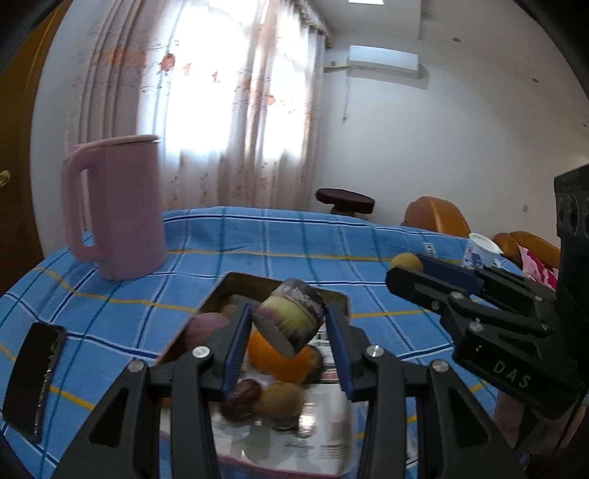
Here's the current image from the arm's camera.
camera to pixel (x=171, y=354) distance pls
Reply in plain English. Answer: I'd estimate 15.1 cm.
I wonder if pixel (x=132, y=182) is further away from the camera than pixel (x=229, y=381). Return a boolean. Answer: true
Distance, pixel (x=261, y=318) to pixel (x=177, y=318)? Reply in plain English. Answer: Close to 17.9 cm.
